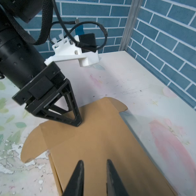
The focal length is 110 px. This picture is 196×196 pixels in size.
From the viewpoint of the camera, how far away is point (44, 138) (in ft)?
0.578

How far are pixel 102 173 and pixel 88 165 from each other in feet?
0.084

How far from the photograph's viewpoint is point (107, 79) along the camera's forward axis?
1.403 feet

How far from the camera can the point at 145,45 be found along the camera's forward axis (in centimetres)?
54.7

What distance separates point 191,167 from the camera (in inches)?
10.10

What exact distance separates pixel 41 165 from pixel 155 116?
0.325 meters

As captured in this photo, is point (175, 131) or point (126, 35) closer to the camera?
point (175, 131)

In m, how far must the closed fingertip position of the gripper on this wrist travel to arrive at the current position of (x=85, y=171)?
0.093

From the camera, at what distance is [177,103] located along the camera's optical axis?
15.59 inches

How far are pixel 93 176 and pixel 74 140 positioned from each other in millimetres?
59

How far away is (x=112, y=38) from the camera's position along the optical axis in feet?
1.967

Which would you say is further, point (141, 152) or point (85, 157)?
point (141, 152)

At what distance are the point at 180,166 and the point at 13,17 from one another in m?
0.391

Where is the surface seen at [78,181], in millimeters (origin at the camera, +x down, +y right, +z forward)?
(50, -12, 68)

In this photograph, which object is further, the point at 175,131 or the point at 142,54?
the point at 142,54

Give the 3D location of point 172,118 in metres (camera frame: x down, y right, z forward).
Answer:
(0.060, 0.229, 0.348)

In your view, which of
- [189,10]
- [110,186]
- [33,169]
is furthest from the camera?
[189,10]

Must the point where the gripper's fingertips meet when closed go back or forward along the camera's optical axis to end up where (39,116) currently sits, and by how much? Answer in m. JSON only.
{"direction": "forward", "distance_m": 0.057}

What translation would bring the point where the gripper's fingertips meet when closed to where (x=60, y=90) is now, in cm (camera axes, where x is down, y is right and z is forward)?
(-6.4, -4.7, 5.9)

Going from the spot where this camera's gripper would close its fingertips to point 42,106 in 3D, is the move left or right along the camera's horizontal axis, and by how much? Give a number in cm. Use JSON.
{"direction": "left", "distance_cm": 7.0}

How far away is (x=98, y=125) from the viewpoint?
0.686ft

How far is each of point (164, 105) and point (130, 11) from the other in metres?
0.441

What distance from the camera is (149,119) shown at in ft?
1.085

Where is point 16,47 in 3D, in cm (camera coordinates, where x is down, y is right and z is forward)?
(-5.7, -10.0, 13.2)

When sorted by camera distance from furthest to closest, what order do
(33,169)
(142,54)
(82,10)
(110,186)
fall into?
(142,54), (82,10), (33,169), (110,186)

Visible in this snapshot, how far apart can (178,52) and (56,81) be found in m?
0.470

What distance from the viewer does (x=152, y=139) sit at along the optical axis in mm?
289
